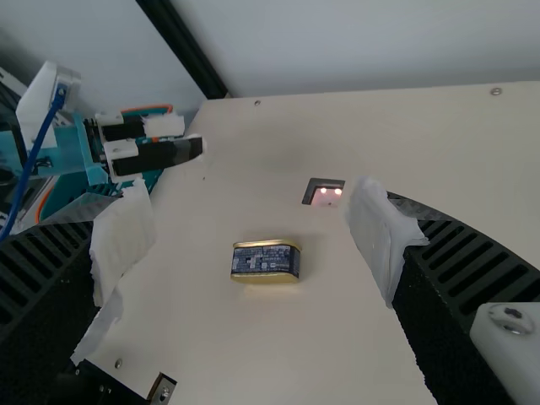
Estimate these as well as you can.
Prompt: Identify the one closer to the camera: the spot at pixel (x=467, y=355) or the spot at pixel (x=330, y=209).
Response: The spot at pixel (x=467, y=355), it seems.

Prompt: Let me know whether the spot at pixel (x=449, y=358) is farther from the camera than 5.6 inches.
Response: No

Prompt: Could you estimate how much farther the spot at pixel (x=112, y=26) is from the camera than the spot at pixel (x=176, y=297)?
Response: I'd say 8.3 inches.

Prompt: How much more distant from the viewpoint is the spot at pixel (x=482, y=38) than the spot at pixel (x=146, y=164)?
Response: Looks like 6.1 inches.

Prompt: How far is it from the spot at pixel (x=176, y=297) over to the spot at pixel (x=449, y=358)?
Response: I get 21.5 inches.

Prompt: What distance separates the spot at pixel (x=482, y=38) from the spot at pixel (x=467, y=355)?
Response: That's roughly 23.6 inches.

